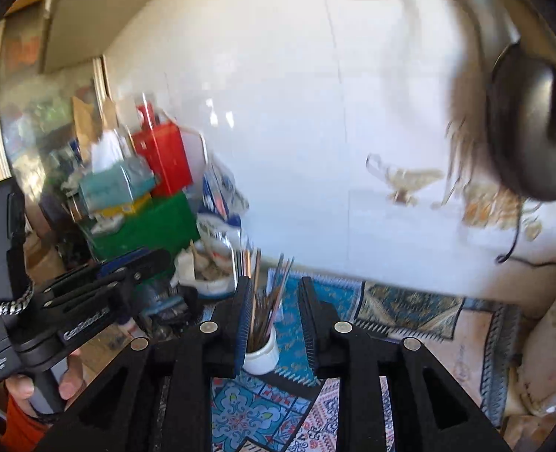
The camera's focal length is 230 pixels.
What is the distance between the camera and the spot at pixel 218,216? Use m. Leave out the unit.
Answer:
0.477
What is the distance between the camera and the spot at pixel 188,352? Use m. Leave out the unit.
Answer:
0.060
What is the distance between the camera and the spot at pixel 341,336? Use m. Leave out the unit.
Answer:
0.068
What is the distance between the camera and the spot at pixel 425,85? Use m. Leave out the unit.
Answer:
0.236
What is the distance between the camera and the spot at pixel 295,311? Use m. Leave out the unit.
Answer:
0.509
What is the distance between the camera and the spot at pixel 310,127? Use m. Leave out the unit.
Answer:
0.376
